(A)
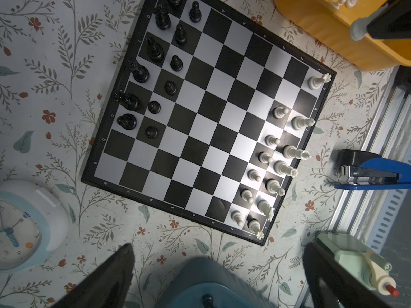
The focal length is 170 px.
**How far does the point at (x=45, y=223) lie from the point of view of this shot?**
22.8 cm

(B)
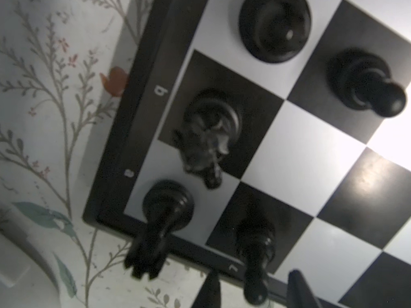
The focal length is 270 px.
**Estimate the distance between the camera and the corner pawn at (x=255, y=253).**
10.1 cm

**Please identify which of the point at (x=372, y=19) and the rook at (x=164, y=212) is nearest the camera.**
the point at (x=372, y=19)

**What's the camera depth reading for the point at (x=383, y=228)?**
9.7 cm

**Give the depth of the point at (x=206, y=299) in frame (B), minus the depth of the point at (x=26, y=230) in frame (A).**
-15.1 cm

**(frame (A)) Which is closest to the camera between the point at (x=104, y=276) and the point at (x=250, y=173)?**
the point at (x=104, y=276)

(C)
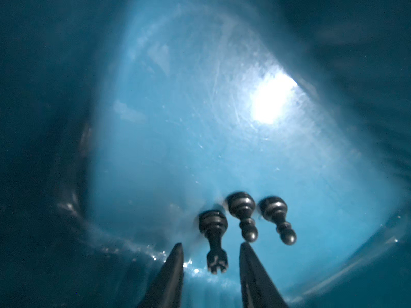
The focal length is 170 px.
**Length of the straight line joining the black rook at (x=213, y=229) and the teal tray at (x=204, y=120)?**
5.8 cm

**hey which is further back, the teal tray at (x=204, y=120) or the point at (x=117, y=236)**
the point at (x=117, y=236)

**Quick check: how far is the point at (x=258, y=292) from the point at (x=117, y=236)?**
8.6 cm

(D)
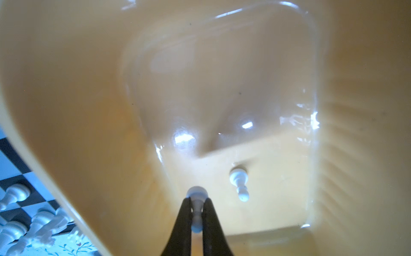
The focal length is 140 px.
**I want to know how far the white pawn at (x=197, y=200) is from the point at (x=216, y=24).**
10.4 cm

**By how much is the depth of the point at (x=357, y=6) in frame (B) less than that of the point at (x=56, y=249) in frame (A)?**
18.1 cm

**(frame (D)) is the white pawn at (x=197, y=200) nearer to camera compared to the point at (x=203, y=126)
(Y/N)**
Y

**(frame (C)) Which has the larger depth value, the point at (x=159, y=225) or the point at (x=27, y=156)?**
the point at (x=159, y=225)

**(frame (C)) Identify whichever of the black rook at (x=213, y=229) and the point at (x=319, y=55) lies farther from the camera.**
the black rook at (x=213, y=229)

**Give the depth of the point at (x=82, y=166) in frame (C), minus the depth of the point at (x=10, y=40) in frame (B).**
-2.3 cm

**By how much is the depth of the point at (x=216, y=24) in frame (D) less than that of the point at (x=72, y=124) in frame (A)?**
16.3 cm

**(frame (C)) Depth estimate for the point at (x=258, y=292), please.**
6.3 cm

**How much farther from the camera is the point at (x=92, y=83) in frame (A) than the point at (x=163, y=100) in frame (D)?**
13.8 cm

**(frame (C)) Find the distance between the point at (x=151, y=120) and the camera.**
7.8 cm

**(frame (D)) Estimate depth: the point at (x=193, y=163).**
13.0 cm

